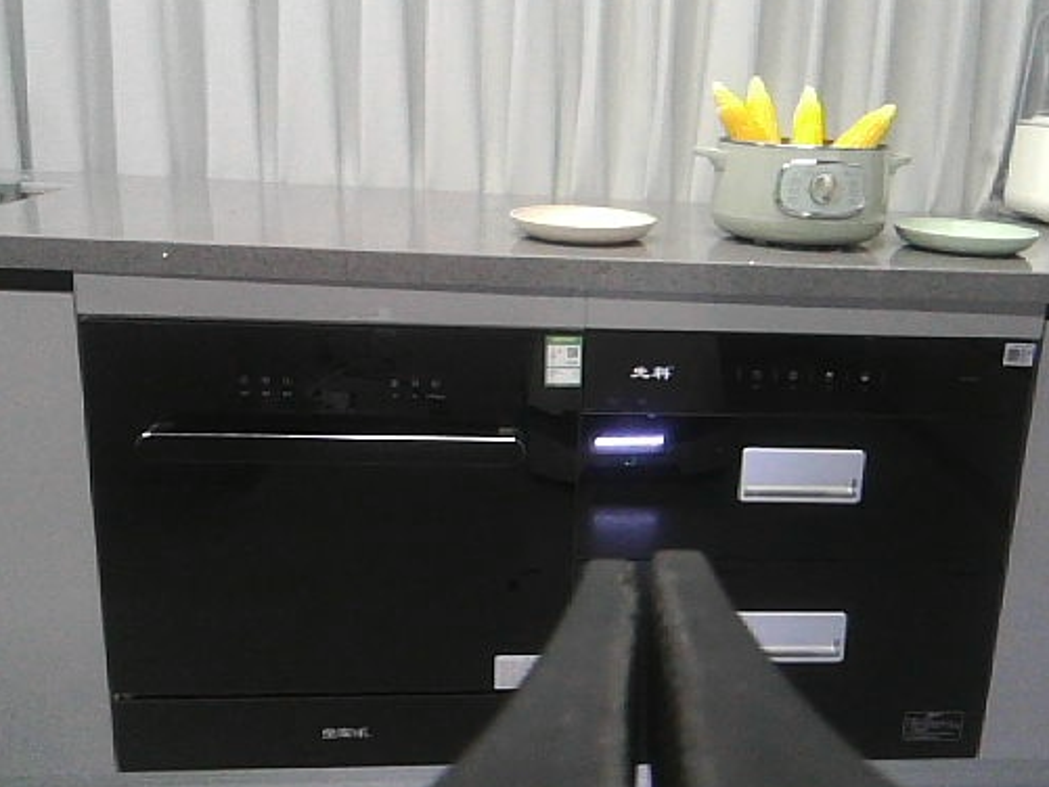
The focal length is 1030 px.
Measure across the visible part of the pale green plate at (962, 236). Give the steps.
Physical span ~ 17.7 cm
Opposite edges: (896, 233), (1034, 241)
Apparent span = sqrt((1034 - 896)**2 + (241 - 233)**2) = 138 px
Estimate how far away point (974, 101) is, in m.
1.851
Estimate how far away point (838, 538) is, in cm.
136.3
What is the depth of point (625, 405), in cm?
128.8
